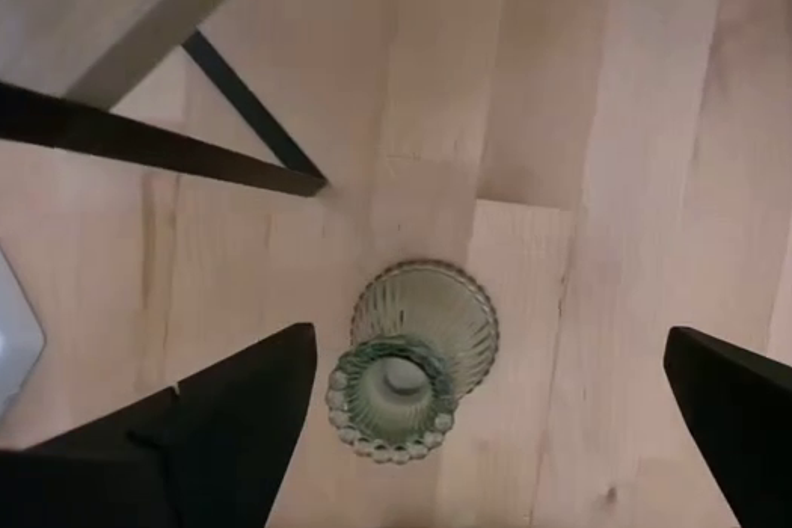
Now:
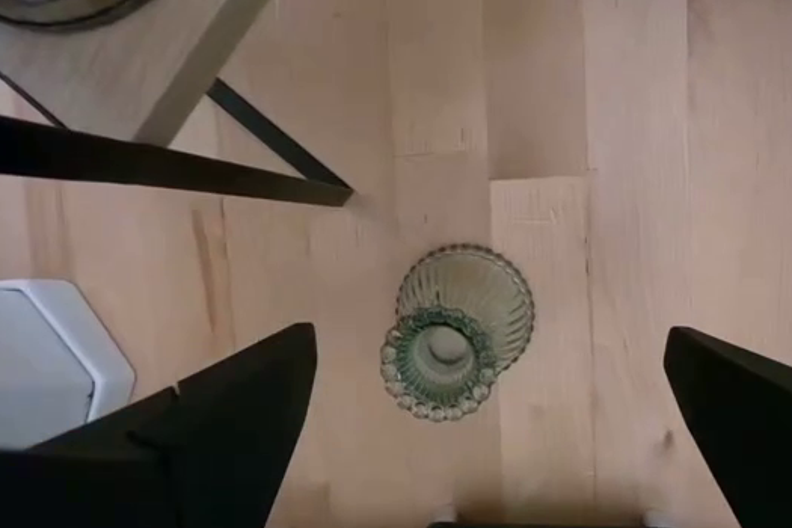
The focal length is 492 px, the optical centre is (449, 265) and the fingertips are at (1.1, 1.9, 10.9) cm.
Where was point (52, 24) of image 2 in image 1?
out of view
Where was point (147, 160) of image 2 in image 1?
[84, 124]
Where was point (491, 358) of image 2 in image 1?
[451, 402]
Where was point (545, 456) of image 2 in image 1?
[484, 493]
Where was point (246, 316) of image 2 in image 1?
[185, 295]
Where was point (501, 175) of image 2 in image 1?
[488, 195]
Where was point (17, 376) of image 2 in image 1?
out of view
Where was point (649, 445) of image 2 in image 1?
[591, 498]
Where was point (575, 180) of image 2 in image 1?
[564, 214]
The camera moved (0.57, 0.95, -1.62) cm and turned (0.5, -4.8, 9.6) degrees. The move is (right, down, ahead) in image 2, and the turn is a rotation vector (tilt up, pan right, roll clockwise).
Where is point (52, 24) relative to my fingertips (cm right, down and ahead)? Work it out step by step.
Match in image 1: out of view, so can't triangulate
Estimated depth ≈ 10.3 cm
Right of the camera = (x - centre x) * depth / focal length = (52 - 449) * 10.3 / 492 = -8.3 cm
Down from the camera = (y - centre y) * depth / focal length = (24 - 265) * 10.3 / 492 = -5.0 cm
From the fingertips = (right, down, depth) - fingertips = (-8.3, -5.0, 10.3) - (1.1, 1.9, 10.9) = (-9.4, -6.9, -0.6) cm
Between the fingers? no
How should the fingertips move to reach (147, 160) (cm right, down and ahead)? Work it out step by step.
Match in image 1: (84, 124)
Lens distortion: small
Corrected for the turn = (84, 124) rotated by (-0.5, 4.8, -9.6) degrees = (128, 192)
Parallax in y = 192 - 160 = 32 px
Pixels from centre = 192 - 265 = -73 px
Depth = (focal length * move down - pixels from centre * move ahead) / parallax = (492 * 0.95 - (-73) * (-1.62)) / 32 = (467.4 - 118.26) / 32 = 349.14 / 32 = 10.9 cm
Right of the camera = (x - centre x) * depth / focal length = (147 - 449) * 10.9 / 492 = -6.7 cm
Down from the camera = (y - centre y) * depth / focal length = (160 - 265) * 10.9 / 492 = -2.3 cm
From the fingertips = (right, down, depth) - fingertips = (-6.7, -2.3, 10.9) - (1.1, 1.9, 10.9) = (-7.8, -4.2, 0.0) cm
Between the fingers? no
